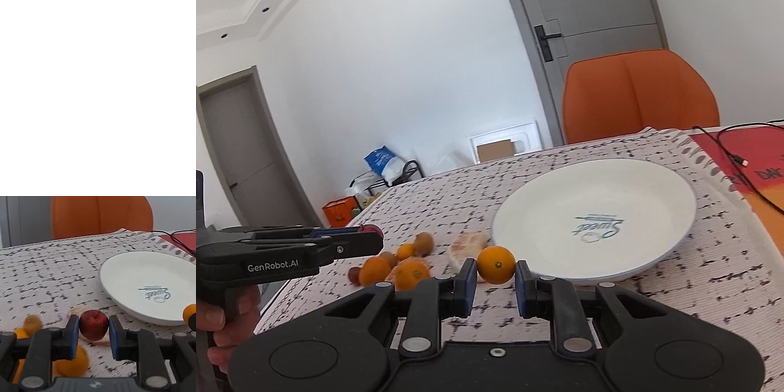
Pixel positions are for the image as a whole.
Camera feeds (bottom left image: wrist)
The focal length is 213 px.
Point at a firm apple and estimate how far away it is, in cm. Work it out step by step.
Position in the image: (94, 324)
Endpoints: (94, 309), (94, 341)
Size in the image = 341 - 309 = 32 px
Actual size: about 2.2 cm
Depth = focal length * actual size / size in the image = 213 * 2.2 / 32 = 14.6 cm
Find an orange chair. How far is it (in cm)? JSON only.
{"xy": [100, 205], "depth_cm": 87.0}
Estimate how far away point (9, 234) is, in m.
1.621
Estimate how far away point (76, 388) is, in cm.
5.6
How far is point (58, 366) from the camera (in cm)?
20.3
